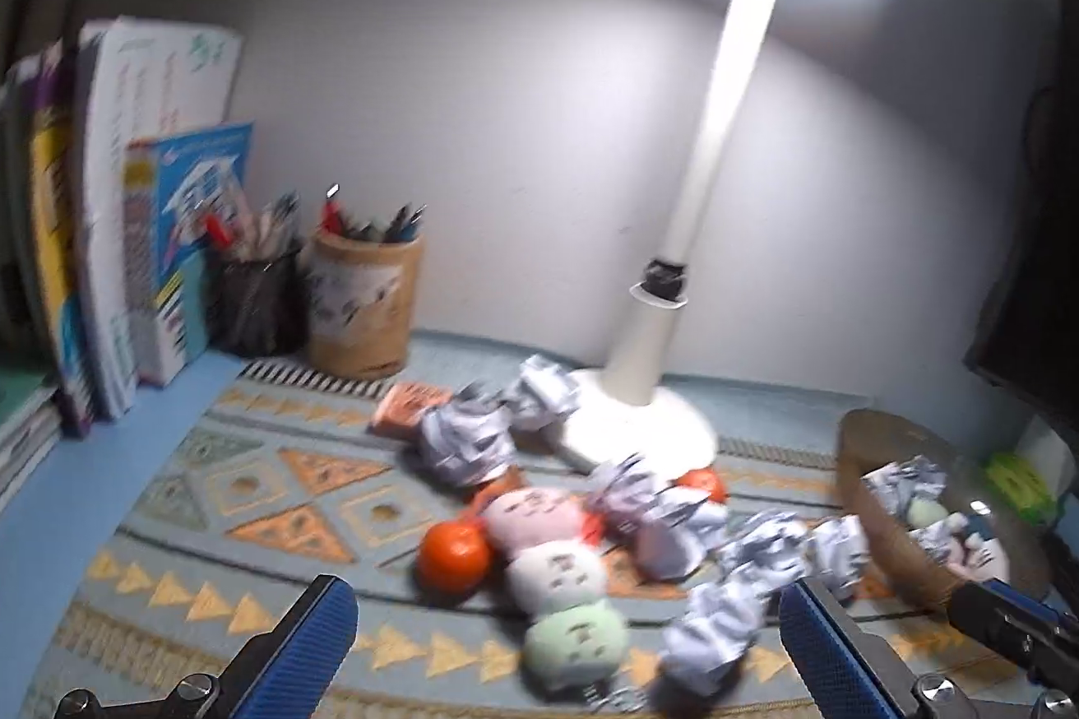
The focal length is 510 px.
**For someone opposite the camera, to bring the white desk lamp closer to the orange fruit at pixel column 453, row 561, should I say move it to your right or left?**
right

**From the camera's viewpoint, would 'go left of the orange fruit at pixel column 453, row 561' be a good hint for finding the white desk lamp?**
no

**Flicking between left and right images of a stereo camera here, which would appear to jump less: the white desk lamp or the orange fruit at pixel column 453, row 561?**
the white desk lamp

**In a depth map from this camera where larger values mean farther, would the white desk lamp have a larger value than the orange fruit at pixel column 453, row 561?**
yes

